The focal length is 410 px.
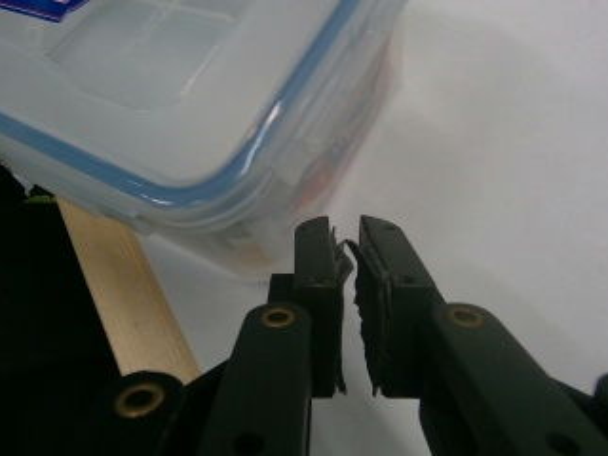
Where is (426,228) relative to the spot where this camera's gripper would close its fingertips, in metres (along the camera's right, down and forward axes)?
(0.033, -0.006, 0.033)

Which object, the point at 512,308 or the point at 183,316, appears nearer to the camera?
the point at 512,308

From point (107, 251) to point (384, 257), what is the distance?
0.462 feet

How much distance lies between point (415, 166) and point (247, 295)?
79 millimetres

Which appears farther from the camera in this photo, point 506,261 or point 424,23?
point 424,23

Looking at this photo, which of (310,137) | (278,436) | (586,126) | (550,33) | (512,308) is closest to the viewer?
(278,436)

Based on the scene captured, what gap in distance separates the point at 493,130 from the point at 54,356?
0.193 metres

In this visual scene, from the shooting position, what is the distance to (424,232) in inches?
5.69

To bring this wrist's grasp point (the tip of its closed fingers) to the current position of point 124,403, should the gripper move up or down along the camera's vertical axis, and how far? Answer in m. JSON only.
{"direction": "down", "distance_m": 0.017}

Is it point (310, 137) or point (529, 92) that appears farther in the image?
point (529, 92)

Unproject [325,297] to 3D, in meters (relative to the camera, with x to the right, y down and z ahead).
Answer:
(0.004, 0.013, 0.078)

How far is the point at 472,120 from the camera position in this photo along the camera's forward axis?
0.525ft

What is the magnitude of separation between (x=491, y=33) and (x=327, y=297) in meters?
0.159

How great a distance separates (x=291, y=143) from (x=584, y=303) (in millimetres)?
103

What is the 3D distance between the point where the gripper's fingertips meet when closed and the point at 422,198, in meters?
0.053

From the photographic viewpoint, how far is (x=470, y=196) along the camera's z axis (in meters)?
0.147

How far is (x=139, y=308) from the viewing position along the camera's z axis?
167 millimetres

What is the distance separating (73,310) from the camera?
0.177m

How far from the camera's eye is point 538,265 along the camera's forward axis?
0.132m

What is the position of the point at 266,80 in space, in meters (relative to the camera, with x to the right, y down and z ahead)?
(-0.008, -0.034, 0.095)

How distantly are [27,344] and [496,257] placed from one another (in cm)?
18.0

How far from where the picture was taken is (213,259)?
0.155 metres

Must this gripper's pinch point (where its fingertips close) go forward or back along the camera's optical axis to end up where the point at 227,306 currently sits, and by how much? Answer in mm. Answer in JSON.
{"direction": "forward", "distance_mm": 37}

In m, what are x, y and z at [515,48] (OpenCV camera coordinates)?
(0.089, -0.075, 0.171)

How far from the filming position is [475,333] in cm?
6.7

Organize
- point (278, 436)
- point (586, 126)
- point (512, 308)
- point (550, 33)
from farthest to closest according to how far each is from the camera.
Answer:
point (550, 33)
point (586, 126)
point (512, 308)
point (278, 436)

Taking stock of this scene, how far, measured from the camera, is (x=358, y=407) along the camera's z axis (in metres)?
0.126
